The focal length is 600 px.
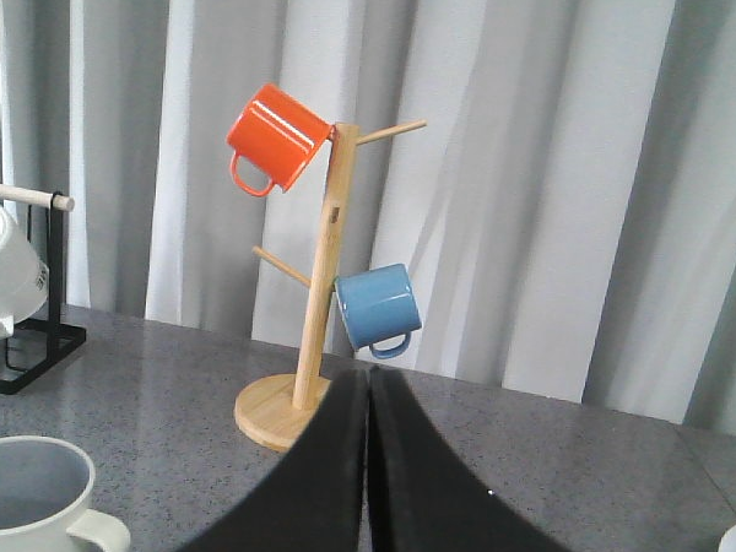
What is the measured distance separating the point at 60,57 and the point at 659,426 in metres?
0.817

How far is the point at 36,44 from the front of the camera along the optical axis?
2.246 ft

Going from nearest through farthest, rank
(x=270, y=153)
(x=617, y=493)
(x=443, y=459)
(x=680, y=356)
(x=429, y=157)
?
1. (x=443, y=459)
2. (x=270, y=153)
3. (x=617, y=493)
4. (x=429, y=157)
5. (x=680, y=356)

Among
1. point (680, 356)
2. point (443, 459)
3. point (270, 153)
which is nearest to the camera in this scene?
point (443, 459)

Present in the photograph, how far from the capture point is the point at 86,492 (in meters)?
0.325

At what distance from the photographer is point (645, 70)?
1.973 ft

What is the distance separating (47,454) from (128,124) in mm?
464

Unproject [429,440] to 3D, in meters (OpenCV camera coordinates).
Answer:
(0.009, 0.023, 0.086)

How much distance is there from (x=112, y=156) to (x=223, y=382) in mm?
302

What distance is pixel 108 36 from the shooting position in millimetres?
664

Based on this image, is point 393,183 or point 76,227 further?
point 76,227

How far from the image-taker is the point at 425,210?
67.3 centimetres

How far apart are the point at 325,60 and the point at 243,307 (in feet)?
1.068

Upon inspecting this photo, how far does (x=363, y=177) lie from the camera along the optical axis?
2.320 feet

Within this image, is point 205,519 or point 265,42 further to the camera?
point 265,42

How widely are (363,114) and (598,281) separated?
0.320m

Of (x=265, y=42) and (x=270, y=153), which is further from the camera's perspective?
(x=265, y=42)

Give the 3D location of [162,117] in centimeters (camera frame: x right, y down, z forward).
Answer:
(-22.9, -17.7, 67.4)

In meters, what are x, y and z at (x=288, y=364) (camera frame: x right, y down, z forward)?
(-0.092, 0.104, 0.706)

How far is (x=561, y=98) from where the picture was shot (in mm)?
638

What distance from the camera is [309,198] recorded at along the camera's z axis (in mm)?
688

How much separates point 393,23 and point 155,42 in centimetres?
27.0

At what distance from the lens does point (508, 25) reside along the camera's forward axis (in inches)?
24.15
